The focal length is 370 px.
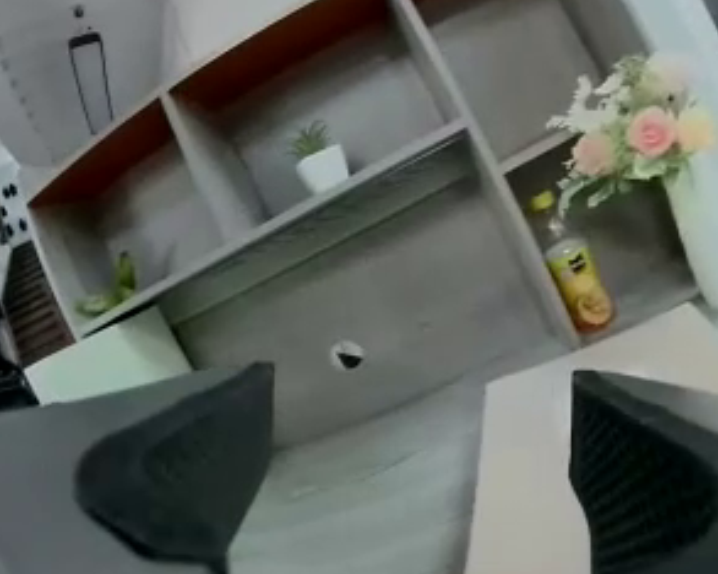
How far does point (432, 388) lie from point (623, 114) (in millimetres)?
479

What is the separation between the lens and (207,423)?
0.070 meters

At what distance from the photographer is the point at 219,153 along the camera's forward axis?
0.480 metres

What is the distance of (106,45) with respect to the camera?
2041 mm

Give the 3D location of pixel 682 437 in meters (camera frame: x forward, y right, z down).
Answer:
(0.047, 0.050, 0.028)

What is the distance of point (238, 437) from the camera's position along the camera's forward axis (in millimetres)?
82

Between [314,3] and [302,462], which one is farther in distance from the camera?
[302,462]

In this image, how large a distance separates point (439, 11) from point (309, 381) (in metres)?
0.615

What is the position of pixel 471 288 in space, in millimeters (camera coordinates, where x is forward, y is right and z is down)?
(541, 167, 5)

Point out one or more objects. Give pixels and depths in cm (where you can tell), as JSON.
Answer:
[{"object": "box", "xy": [525, 550]}, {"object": "yellow bottle", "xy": [572, 278], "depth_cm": 44.0}]

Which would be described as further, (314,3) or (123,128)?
(123,128)

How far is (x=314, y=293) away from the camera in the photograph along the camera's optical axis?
22.74 inches

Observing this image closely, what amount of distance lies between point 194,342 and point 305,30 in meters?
0.518

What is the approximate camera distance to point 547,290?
39.6cm

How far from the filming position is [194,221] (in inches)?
22.99

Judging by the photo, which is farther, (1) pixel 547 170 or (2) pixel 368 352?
(2) pixel 368 352

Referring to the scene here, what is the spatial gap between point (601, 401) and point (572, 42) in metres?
0.574

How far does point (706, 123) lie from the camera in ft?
0.668
